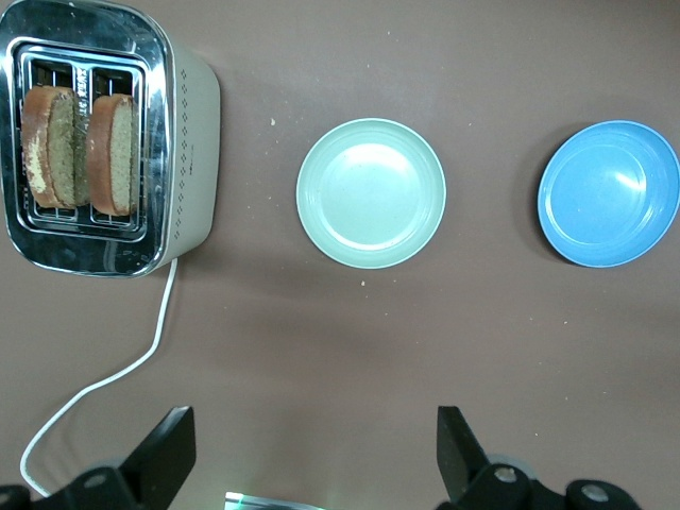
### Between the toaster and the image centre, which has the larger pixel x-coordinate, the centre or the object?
the centre

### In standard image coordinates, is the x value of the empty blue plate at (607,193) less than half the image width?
no

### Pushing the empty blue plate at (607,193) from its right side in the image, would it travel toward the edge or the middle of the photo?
the middle

